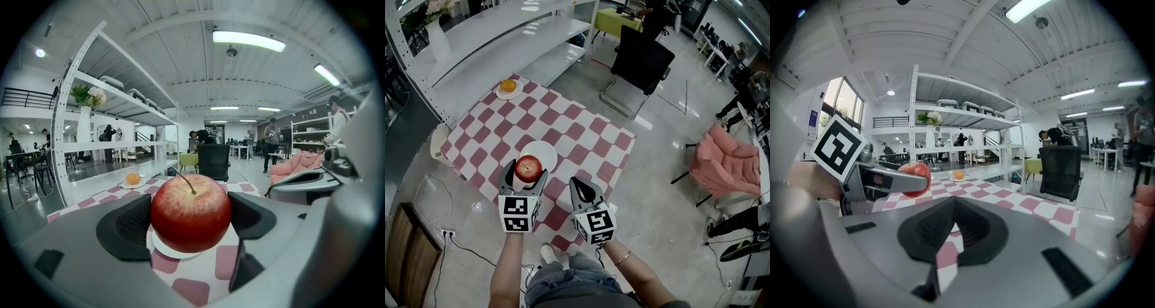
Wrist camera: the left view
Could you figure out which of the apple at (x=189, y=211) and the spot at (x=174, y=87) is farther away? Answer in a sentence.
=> In terms of distance to the camera, between the apple at (x=189, y=211) and the spot at (x=174, y=87) the larger belongs to the spot at (x=174, y=87).
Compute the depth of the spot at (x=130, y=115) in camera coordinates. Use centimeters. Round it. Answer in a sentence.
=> In camera coordinates, the spot at (x=130, y=115) has a depth of 114 centimeters.
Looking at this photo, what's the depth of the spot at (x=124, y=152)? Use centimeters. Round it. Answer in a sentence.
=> The depth of the spot at (x=124, y=152) is 322 centimeters.
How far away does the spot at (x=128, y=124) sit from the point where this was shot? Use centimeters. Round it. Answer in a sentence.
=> The range from the camera to the spot at (x=128, y=124) is 319 centimeters.
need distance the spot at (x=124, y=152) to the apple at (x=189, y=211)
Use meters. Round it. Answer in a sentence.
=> The vector from the spot at (x=124, y=152) to the apple at (x=189, y=211) has a length of 4.16 meters.
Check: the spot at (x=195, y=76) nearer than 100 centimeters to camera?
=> no
